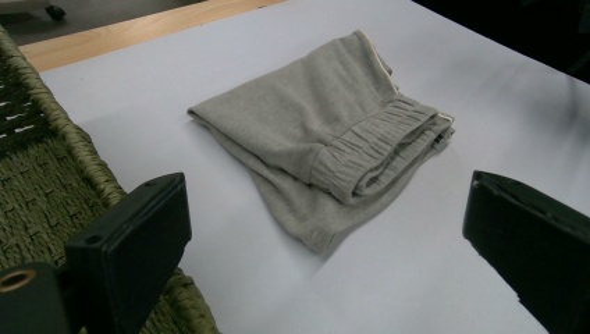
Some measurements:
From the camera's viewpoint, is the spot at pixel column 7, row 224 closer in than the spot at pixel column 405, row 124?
Yes.

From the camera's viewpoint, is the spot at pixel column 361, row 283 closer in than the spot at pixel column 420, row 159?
Yes.

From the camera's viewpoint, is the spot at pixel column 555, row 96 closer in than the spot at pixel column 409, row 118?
No.

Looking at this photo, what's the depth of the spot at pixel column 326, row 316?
206 mm.

